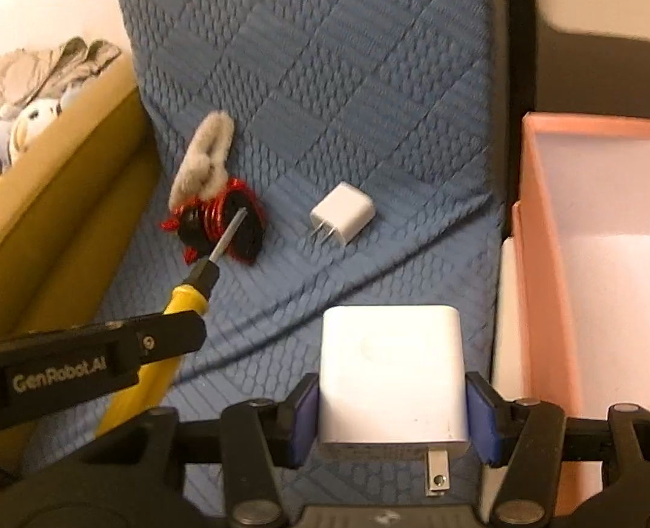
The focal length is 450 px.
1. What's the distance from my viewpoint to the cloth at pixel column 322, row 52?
14.1 inches.
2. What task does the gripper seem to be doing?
It seems to be picking up or moving a white power adapter.
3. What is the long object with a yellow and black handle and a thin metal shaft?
A screwdriver
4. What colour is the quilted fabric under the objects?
Blue
